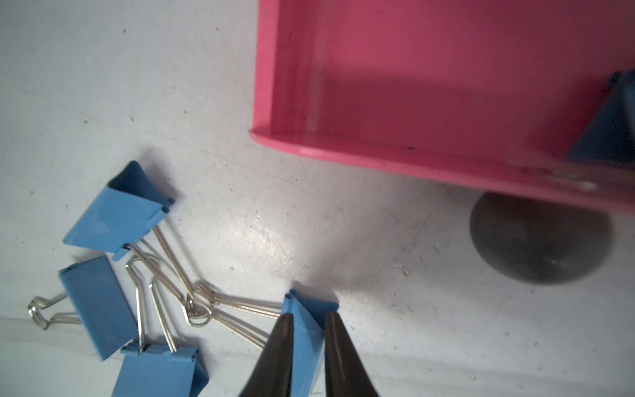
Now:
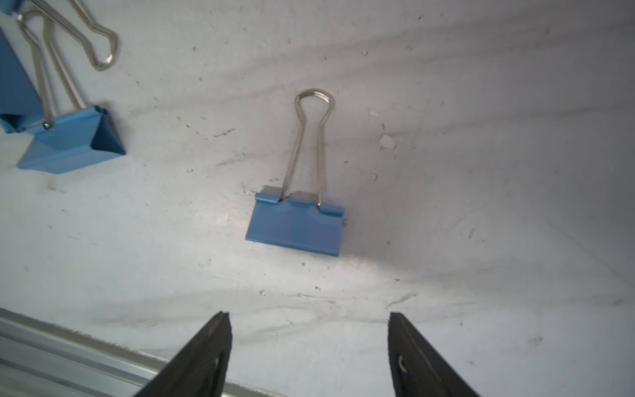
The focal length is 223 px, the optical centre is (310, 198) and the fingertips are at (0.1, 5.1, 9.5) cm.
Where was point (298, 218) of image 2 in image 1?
out of view
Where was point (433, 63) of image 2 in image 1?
out of view
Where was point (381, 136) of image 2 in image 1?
out of view
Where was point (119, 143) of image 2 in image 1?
[205, 374]
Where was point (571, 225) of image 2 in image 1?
out of view
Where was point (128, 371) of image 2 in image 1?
out of view
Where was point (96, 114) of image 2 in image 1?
[192, 364]
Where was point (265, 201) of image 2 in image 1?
out of view
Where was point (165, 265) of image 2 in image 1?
out of view
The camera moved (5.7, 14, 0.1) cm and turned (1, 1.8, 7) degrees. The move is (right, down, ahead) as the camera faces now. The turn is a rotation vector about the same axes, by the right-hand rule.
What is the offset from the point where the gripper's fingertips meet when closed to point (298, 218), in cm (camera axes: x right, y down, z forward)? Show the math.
Same point in image 1: out of view, so can't triangulate
Depth ≈ 12.1 cm
Right of the camera = (x - centre x) * depth / focal length = (298 - 310) * 12.1 / 223 = -0.7 cm
Down from the camera = (y - centre y) * depth / focal length = (218 - 198) * 12.1 / 223 = 1.1 cm
From the fingertips = (right, down, depth) - fingertips = (-0.7, 1.1, 12.1) - (0.1, 5.1, 9.5) = (-0.8, -4.0, 2.6) cm
Between the fingers? no
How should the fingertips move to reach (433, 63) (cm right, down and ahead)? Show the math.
Same point in image 1: out of view, so can't triangulate
Depth ≈ 10.8 cm
Right of the camera ≈ 6.0 cm
Down from the camera ≈ -6.1 cm
From the fingertips = (right, down, depth) - fingertips = (6.0, -6.1, 10.8) - (0.1, 5.1, 9.5) = (5.9, -11.2, 1.3) cm
Between the fingers? no
